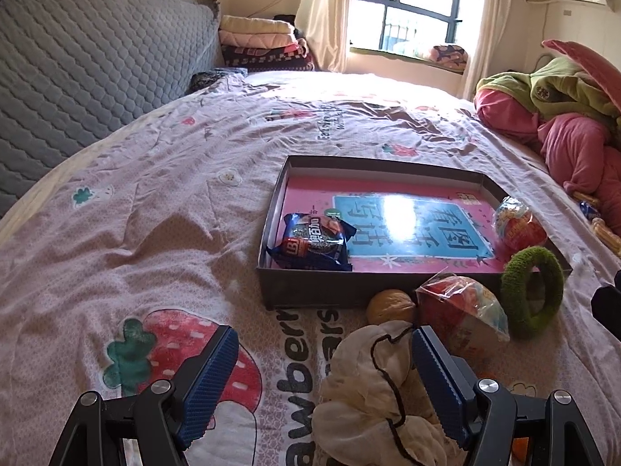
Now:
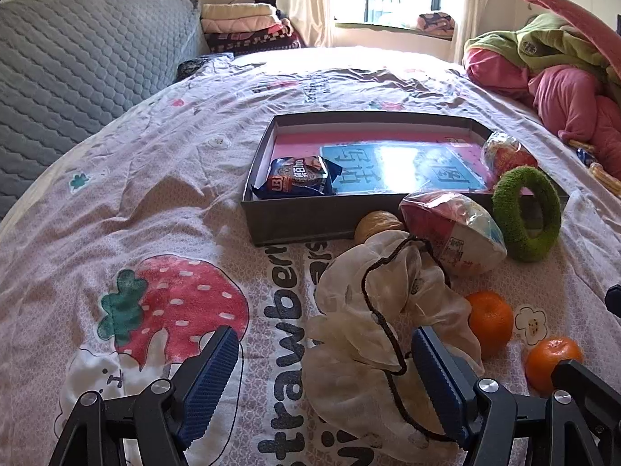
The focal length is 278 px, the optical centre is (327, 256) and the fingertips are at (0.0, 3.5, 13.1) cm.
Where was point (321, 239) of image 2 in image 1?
[332, 308]
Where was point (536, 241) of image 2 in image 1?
[537, 319]
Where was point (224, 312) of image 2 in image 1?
[237, 382]
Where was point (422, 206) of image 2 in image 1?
[438, 297]
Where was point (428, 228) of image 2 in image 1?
[439, 316]
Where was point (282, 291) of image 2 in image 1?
[294, 364]
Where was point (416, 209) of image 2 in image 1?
[431, 298]
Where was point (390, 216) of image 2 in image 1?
[404, 297]
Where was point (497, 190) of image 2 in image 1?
[507, 272]
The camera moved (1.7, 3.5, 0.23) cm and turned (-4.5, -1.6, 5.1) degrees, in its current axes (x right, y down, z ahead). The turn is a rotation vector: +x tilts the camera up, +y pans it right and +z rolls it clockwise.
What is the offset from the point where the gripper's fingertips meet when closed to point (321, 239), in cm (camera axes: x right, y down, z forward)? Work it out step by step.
Match in image 1: (332, 308)
Lens distortion: small
With the camera's turn undone = (332, 308) rotated by (4.5, 1.6, -5.1) degrees = (343, 285)
Disparity in y = 285 - 239 = 46 px
Pixels from centre = 285 - 256 = 29 px
Depth = (focal length × move down - pixels from centre × move ahead) / disparity = (278 × 3.5 - 29 × 0.23) / 46 = (973 - 6.67) / 46 = 966.33 / 46 = 21.0 cm
Right of the camera = (x - centre x) × depth / focal length = (321 - 327) × 21.0 / 278 = -0.5 cm
Down from the camera = (y - centre y) × depth / focal length = (239 - 256) × 21.0 / 278 = -1.3 cm
From the fingertips = (right, down, depth) - fingertips = (-0.5, -1.3, 21.0) - (0.0, 3.5, 13.1) = (-0.5, -4.8, 7.9) cm
Between the fingers? no
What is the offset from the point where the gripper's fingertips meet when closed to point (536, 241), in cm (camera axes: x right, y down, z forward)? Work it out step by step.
Match in image 1: (537, 319)
Lens distortion: too large to triangulate
Depth ≈ 17.4 cm
Right of the camera ≈ 16.5 cm
Down from the camera ≈ -1.1 cm
From the fingertips = (right, down, depth) - fingertips = (16.5, -1.1, 17.4) - (0.0, 3.5, 13.1) = (16.5, -4.6, 4.3) cm
Between the fingers? no
